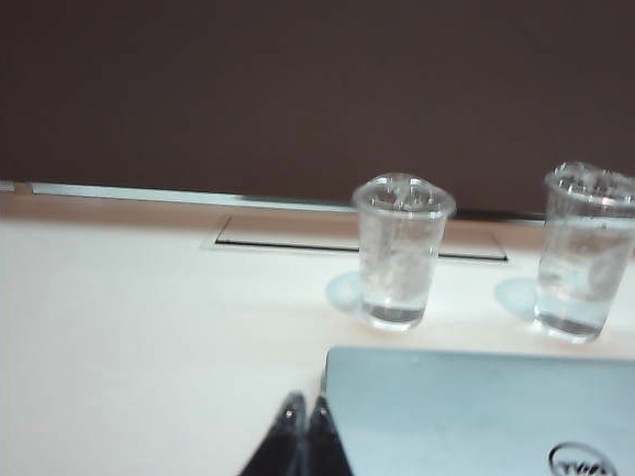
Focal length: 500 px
- How far apart are the jaw tips and the silver Dell laptop seen at x=415, y=412? [inches]
- about 10.9 inches
